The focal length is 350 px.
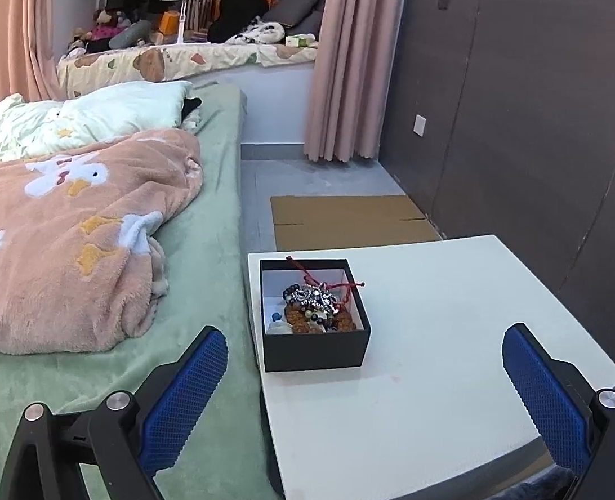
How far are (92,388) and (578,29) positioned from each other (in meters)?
1.230

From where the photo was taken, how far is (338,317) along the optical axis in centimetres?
38.8

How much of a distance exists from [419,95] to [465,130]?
43.6 cm

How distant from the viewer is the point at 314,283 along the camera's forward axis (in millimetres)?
425

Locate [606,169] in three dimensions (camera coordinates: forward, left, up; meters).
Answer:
(0.590, -0.714, 0.190)

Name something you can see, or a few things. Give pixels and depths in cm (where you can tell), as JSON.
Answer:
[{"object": "black jewelry box", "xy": [313, 316], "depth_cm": 37.0}, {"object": "white desk", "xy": [453, 411], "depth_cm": 30.8}, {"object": "bed", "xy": [81, 378], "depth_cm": 30.9}, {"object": "red cord", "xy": [328, 286]}]

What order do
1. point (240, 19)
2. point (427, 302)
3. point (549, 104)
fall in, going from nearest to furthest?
point (427, 302)
point (549, 104)
point (240, 19)

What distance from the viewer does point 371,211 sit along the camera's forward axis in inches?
61.07

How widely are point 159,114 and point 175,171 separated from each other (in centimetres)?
31.3

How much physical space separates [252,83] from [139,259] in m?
1.573

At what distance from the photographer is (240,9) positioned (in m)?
1.718

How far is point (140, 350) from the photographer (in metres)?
0.356

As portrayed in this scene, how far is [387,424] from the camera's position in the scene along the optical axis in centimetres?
30.0

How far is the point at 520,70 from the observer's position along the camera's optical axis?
0.833 m

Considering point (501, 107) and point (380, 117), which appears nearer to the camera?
point (501, 107)

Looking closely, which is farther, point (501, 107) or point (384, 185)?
point (384, 185)

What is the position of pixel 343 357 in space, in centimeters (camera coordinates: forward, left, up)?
(34.7, -3.5, -11.2)

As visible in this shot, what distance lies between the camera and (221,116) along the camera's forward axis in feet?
3.689
